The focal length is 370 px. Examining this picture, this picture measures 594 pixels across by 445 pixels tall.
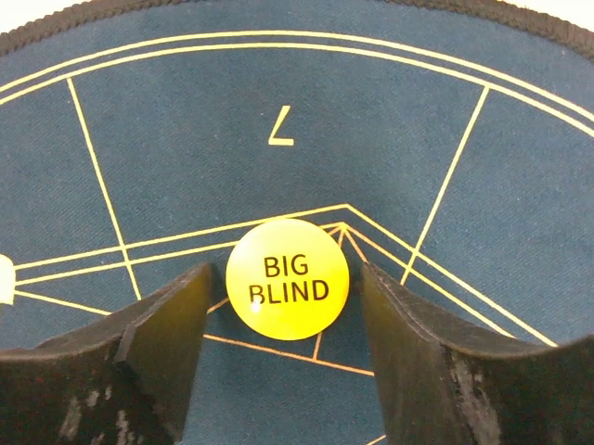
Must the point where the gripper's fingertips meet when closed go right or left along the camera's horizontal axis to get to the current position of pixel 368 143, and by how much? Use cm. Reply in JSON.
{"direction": "right", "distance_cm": 3.3}

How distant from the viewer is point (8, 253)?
0.161 meters

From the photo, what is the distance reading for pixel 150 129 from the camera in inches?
5.93

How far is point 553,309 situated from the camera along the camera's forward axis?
14.7 centimetres

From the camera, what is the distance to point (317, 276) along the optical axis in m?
0.148

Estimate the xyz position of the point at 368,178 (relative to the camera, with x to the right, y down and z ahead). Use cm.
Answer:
(2.7, -1.9, 14.6)

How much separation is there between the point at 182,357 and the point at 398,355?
0.066m

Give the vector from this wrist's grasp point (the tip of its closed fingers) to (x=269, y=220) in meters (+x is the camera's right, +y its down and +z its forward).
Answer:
(-0.007, -0.022, 0.002)

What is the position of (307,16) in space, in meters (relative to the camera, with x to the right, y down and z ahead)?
(0.003, -0.082, 0.141)

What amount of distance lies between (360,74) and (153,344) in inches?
4.69

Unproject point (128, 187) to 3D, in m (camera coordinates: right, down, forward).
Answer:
(-0.073, -0.016, 0.154)

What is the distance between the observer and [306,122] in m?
0.146

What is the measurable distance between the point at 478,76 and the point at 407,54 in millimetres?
28

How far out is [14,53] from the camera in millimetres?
151

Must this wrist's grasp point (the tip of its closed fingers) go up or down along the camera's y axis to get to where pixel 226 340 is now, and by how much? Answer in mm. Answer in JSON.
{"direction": "down", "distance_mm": 31}

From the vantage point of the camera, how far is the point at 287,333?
15.1cm

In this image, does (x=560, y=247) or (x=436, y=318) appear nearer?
(x=436, y=318)

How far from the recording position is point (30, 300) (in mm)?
163

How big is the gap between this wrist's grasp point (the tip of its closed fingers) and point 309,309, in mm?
18

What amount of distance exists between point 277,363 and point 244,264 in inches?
1.84

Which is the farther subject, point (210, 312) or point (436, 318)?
point (210, 312)

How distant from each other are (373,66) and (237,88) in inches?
2.15

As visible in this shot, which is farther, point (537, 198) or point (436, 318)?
point (537, 198)

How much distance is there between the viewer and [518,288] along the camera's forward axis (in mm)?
147
